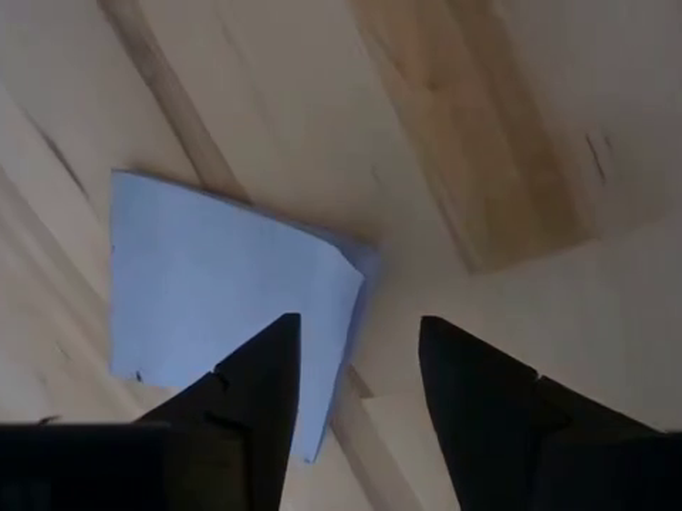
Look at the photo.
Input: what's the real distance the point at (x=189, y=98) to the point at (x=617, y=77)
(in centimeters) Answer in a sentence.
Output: Taking depth into account, the point at (x=189, y=98) and the point at (x=617, y=77) are 9.3cm apart.
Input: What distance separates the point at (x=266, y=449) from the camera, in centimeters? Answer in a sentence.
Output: The distance between the lens and the point at (x=266, y=449) is 6.7cm.
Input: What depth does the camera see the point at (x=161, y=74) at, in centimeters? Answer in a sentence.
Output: The estimated depth of the point at (x=161, y=74) from the camera is 11.0cm.
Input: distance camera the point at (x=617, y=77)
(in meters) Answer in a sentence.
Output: From where the picture was taken, the point at (x=617, y=77) is about 0.089m away.
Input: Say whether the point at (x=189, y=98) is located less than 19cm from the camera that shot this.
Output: yes
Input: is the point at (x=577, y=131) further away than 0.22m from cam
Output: no
